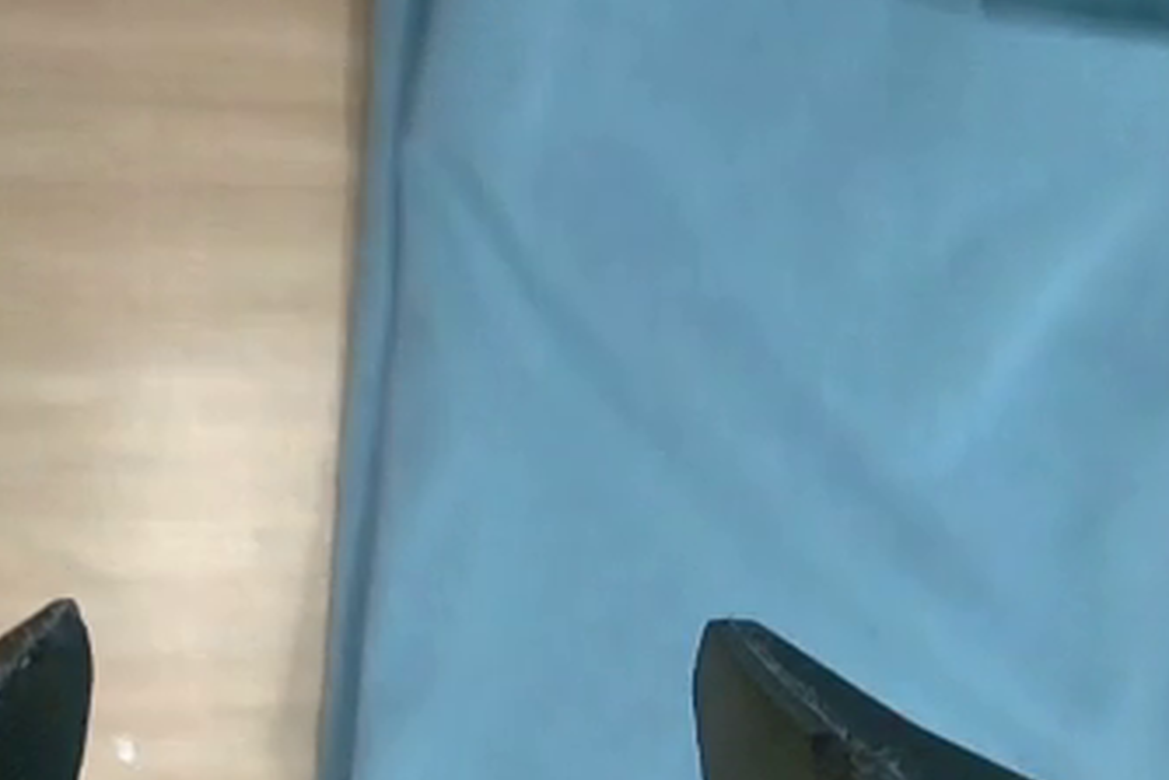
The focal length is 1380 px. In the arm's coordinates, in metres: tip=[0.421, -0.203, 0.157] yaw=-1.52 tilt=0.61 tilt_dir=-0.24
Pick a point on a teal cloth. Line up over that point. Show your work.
Teal cloth: pixel (946, 40)
Going straight down, the gripper lands at: (271, 353)
Offset right in the image ≈ 0.136 m
Offset up in the image ≈ 0.063 m
Image right, in the arm's axes = (cos(yaw), sin(yaw)) = (cos(-1.52), sin(-1.52)) = (0.051, -0.999)
Image up, in the arm's axes = (-sin(yaw), cos(yaw)) = (0.999, 0.051)
Move = offset right * image right + offset up * image up = 0.136 * (0.051, -0.999) + 0.063 * (0.999, 0.051) = (0.070, -0.133) m
Goal = tip + move = (0.421, -0.203) + (0.070, -0.133) = (0.491, -0.336) m
Distance to move = sqrt(0.070^2 + (-0.133)^2) = 0.150 m
Lined up already (within 0.02 m)? 0.150 >= 0.02, so no
